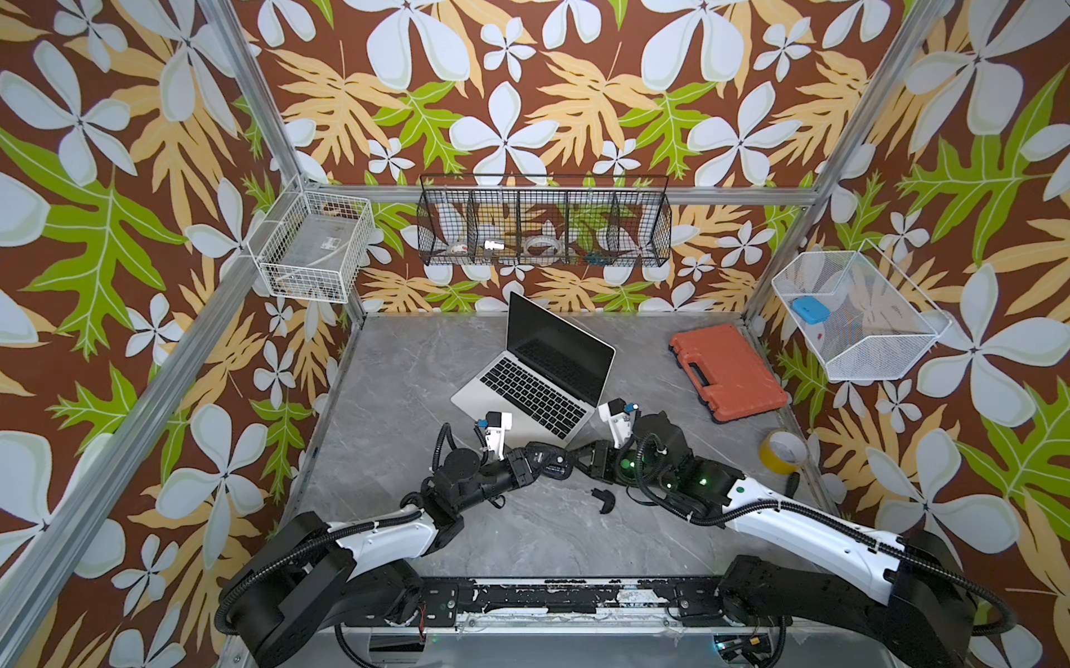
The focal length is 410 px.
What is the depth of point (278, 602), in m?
0.422
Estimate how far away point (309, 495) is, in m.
0.893
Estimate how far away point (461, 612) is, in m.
0.755
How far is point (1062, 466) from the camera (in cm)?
50.9
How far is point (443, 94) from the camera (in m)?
0.796
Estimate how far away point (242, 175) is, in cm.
77.2
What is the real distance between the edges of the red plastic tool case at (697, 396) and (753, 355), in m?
0.199
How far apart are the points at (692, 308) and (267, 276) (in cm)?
109.8
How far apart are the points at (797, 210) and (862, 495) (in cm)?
65.6
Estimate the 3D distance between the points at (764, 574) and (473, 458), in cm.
48.4
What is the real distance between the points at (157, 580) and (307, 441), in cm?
44.1
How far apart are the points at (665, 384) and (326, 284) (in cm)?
82.5
